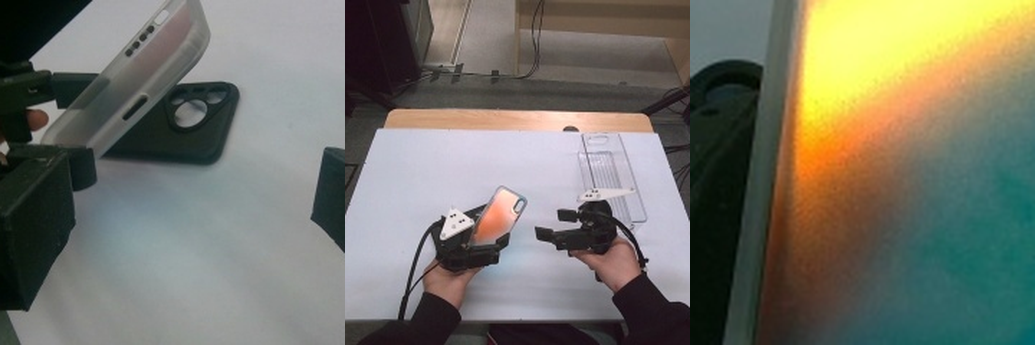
Work out how far the spot at pixel <938, 23> is from the case located at <998, 150>. I need it in cm. -> 2.1 centimetres
Find the depth of the spot at pixel <916, 286>. I need it in cm. -> 8.1 centimetres
The case located at <998, 150> — depth? I need it in cm. -> 8.3 centimetres
